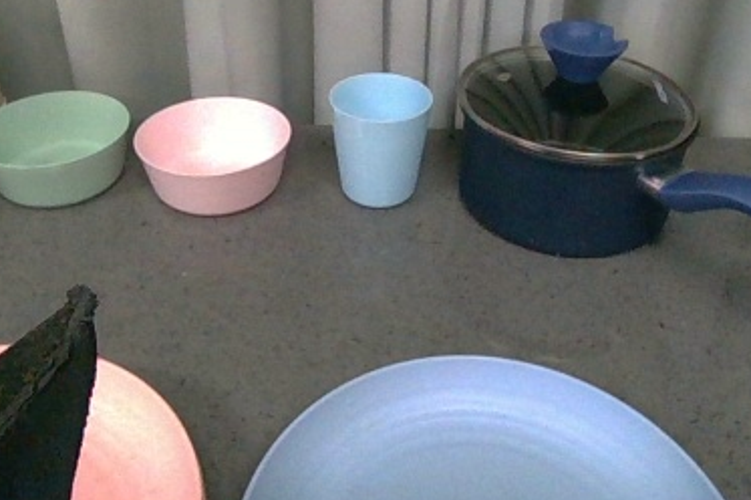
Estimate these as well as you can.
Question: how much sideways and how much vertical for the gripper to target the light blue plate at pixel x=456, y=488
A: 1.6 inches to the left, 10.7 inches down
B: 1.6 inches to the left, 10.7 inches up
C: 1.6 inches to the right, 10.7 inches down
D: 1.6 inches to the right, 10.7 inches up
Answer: C: 1.6 inches to the right, 10.7 inches down

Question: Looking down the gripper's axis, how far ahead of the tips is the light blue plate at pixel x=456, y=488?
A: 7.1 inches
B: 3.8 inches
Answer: A: 7.1 inches

